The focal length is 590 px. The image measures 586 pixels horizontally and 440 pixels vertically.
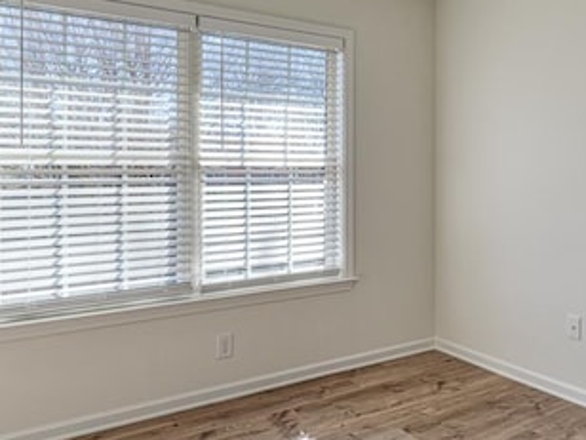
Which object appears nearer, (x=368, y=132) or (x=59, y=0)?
(x=59, y=0)

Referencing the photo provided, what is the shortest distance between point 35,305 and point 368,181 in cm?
188

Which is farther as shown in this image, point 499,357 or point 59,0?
point 499,357

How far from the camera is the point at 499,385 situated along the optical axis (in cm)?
333

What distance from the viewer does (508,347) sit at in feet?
11.3

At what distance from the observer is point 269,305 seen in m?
3.49

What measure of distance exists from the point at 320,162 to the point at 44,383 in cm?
176

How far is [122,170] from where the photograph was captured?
3063 mm

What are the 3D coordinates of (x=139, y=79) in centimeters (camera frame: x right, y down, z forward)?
(-73, -70, 307)

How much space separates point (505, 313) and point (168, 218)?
2019mm

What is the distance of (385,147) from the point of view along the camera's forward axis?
3.76 meters

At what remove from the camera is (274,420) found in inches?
122

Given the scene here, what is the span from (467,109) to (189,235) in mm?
1878

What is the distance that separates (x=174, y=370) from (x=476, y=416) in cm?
157

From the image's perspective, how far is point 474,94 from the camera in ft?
11.8

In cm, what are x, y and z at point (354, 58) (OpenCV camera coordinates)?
(39, -101, 359)

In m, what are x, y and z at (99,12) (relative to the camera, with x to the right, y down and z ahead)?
(-0.88, -0.99, 2.95)

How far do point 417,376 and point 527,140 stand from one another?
1572 mm

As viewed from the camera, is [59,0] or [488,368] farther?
[488,368]

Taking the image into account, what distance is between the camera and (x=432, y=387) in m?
3.37

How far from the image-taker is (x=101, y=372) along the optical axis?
3.12 m
